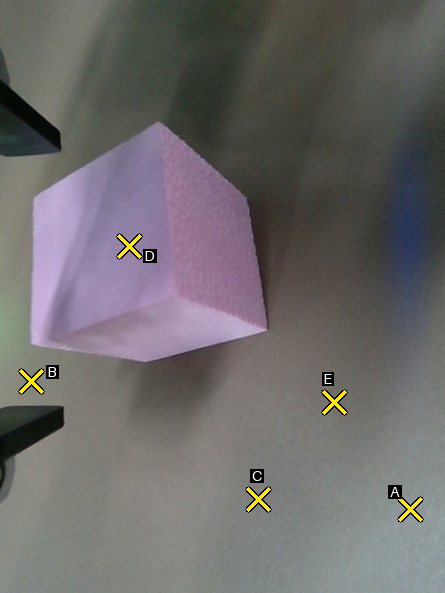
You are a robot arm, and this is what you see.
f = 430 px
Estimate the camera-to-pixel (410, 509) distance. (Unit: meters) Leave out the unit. 0.126
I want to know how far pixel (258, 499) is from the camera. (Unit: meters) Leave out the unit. 0.150
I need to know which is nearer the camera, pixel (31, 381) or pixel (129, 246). pixel (129, 246)
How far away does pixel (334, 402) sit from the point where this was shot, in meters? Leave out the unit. 0.145
